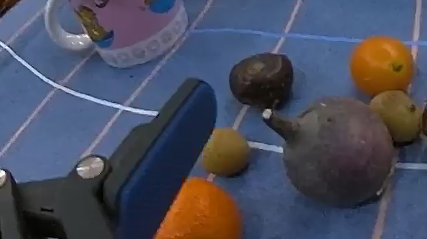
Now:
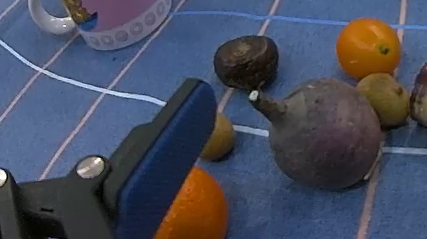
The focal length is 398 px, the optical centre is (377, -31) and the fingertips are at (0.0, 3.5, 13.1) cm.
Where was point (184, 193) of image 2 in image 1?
[196, 206]
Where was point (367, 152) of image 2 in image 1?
[379, 168]
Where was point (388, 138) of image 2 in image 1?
[401, 154]
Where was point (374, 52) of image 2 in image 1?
[387, 70]
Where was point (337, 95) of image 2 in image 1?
[349, 112]
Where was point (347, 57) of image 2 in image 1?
[361, 74]
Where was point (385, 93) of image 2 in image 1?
[397, 110]
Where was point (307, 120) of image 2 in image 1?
[319, 137]
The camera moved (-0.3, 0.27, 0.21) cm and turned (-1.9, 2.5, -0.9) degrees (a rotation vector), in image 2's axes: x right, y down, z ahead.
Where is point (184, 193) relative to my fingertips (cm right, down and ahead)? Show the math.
In image 1: (196, 206)
Lens distortion: too large to triangulate
Estimated depth ≈ 12.2 cm
Right of the camera ≈ -7.4 cm
Down from the camera ≈ 8.6 cm
From the fingertips = (right, down, depth) - fingertips = (-7.4, 8.6, 12.2) - (0.0, 3.5, 13.1) = (-7.4, 5.1, -0.9) cm
Would closing now pinch that exact spot? no
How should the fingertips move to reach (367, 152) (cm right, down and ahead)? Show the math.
In image 1: (379, 168)
Lens distortion: too large to triangulate
Estimated depth ≈ 14.7 cm
Right of the camera ≈ -0.4 cm
Down from the camera ≈ 7.3 cm
From the fingertips = (right, down, depth) - fingertips = (-0.4, 7.3, 14.7) - (0.0, 3.5, 13.1) = (-0.4, 3.8, 1.6) cm
Would closing now pinch that exact spot? no
